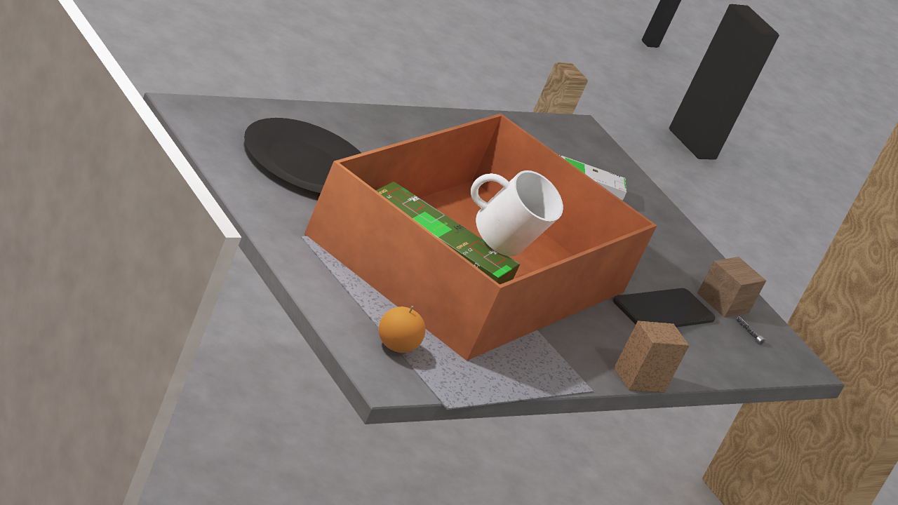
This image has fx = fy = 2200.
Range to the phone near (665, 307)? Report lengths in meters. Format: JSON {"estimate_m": 3.2}
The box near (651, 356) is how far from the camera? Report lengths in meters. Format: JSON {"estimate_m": 3.0}
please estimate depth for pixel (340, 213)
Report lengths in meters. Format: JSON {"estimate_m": 3.0}
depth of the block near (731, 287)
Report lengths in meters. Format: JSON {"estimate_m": 3.2}
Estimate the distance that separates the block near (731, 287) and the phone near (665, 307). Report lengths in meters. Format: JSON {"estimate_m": 0.1}
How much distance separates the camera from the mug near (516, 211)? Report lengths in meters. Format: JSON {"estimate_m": 2.9}
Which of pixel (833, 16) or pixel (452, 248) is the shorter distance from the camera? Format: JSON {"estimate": "pixel (452, 248)"}
